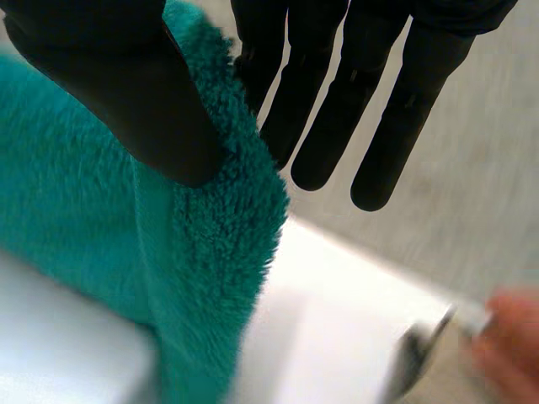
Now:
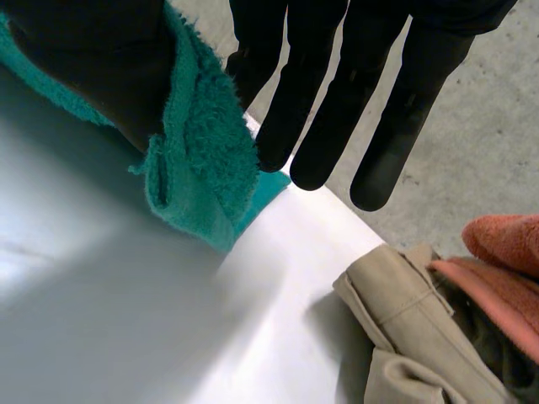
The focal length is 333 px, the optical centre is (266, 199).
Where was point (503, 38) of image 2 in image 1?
[462, 86]
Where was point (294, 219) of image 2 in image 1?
[326, 309]
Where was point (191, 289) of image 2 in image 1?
out of view
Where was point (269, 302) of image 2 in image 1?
out of view
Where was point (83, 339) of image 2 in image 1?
out of view
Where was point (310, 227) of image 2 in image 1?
[341, 311]
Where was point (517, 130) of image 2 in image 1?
[500, 159]
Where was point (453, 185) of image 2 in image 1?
[457, 219]
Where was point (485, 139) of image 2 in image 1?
[473, 173]
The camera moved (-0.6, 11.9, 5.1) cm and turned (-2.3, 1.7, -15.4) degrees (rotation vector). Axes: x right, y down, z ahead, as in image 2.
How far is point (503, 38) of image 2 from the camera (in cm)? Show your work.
In image 1: (462, 86)
Lens distortion: small
With the camera's turn undone = (462, 86) rotated by (2.3, -1.7, 15.4) degrees = (475, 128)
Parallax in y = 128 − 38 = 90 px
Pixels from centre = 128 − 199 = -71 px
Depth = (focal length × move down − pixels from centre × move ahead) / parallax = (333 × 11.9 − (-71) × 5.1) / 90 = (3962.7 − (-362.1)) / 90 = 4324.8 / 90 = 48.1 cm
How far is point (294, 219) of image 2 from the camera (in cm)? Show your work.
In image 1: (326, 309)
Lens distortion: small
With the camera's turn undone = (326, 309) rotated by (2.3, -1.7, 15.4) degrees = (286, 305)
Parallax in y = 305 − 219 = 86 px
Pixels from centre = 305 − 199 = 106 px
Depth = (focal length × move down − pixels from centre × move ahead) / parallax = (333 × 11.9 − 106 × 5.1) / 86 = (3962.7 − 540.6) / 86 = 3422.1 / 86 = 39.8 cm
